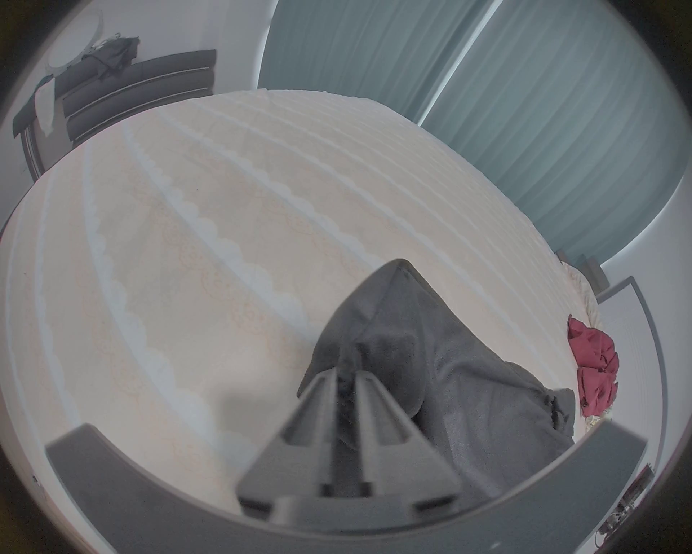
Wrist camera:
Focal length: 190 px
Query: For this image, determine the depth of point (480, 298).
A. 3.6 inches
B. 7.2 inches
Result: B
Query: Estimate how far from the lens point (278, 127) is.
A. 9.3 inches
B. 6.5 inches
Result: A
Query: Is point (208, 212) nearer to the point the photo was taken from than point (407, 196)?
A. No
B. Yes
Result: B
